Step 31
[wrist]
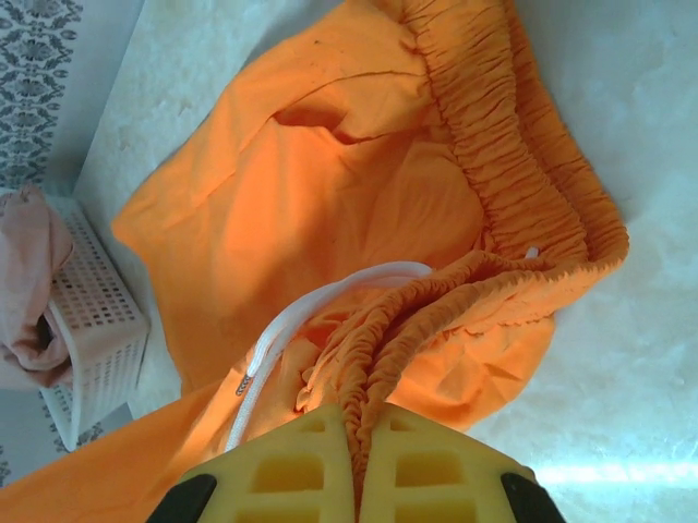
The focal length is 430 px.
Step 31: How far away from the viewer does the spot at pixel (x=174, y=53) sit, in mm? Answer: Around 394 millimetres.
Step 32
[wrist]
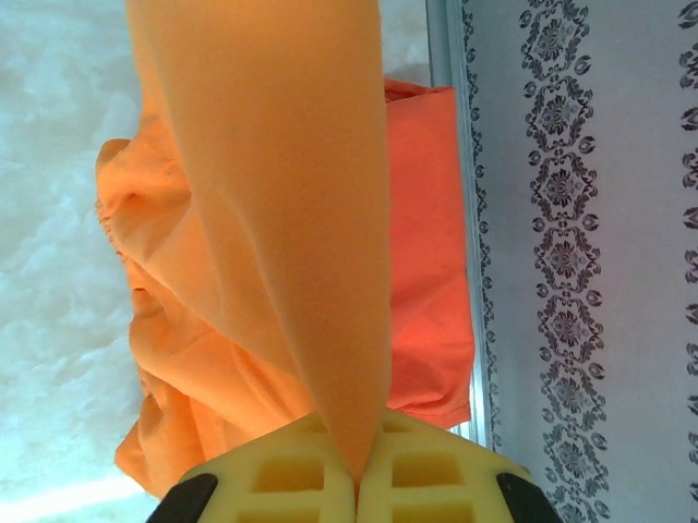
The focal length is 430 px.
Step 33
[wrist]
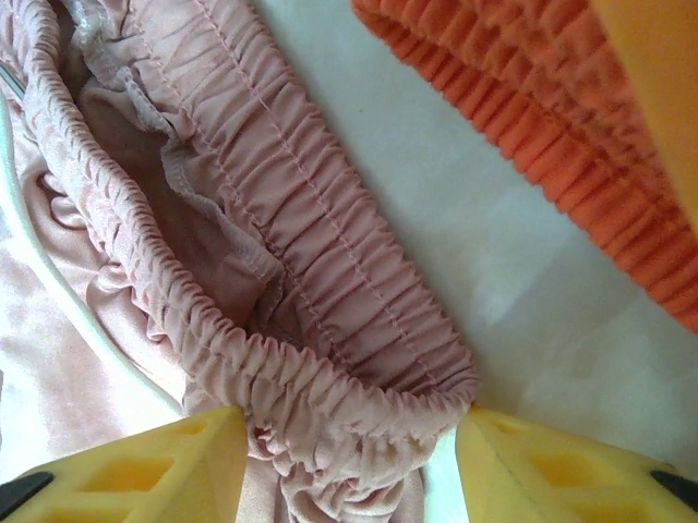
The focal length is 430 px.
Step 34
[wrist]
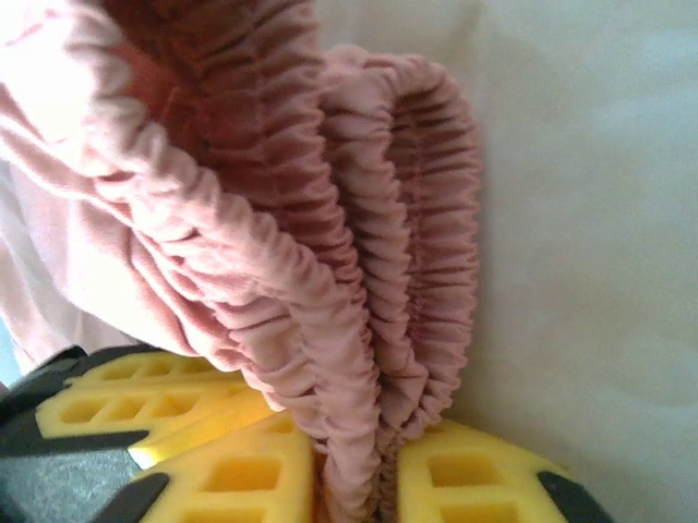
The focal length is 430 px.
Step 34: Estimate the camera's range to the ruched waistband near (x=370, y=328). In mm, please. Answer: Around 69 millimetres.
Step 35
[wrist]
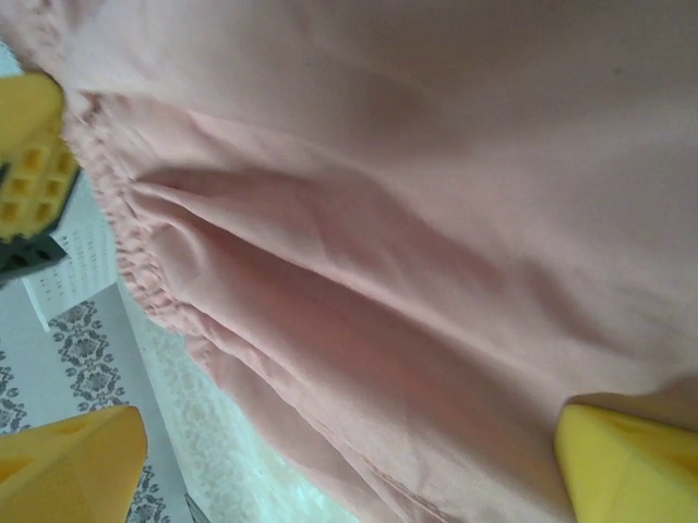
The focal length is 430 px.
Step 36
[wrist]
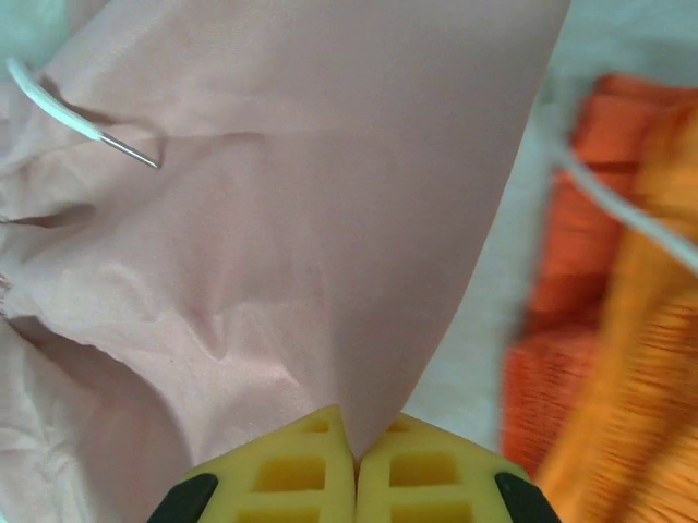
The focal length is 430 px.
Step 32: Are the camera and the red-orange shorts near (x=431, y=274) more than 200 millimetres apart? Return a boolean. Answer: True
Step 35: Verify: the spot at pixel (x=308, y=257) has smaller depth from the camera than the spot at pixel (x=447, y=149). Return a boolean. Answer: False
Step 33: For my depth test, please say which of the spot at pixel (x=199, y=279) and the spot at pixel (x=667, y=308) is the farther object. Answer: The spot at pixel (x=199, y=279).
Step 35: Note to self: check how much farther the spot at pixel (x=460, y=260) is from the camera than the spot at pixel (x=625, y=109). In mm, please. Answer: Around 30 millimetres.
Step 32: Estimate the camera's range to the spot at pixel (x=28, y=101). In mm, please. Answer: Around 296 millimetres.
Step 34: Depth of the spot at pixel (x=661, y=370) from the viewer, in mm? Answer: Around 62 millimetres.
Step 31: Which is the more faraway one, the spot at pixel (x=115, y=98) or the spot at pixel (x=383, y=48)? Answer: The spot at pixel (x=115, y=98).
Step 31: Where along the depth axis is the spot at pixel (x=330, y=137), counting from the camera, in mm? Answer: Around 255 millimetres.
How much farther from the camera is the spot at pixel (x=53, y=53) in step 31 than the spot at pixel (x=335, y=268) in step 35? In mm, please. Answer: 337 millimetres.
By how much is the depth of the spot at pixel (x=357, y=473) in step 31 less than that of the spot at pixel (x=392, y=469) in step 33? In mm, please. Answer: 23 millimetres.
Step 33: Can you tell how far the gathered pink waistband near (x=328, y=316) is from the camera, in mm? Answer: Around 95 millimetres.
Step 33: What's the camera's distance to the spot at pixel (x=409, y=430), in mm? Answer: Around 86 millimetres.
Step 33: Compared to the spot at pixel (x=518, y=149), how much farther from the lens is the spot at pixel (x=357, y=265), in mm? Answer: Around 25 millimetres.
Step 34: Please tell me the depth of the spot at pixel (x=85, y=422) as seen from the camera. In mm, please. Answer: Around 103 millimetres.
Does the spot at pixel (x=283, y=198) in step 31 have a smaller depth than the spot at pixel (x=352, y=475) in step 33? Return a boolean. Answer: False
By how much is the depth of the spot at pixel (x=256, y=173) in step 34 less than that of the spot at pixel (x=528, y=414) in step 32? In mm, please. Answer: 363 millimetres.
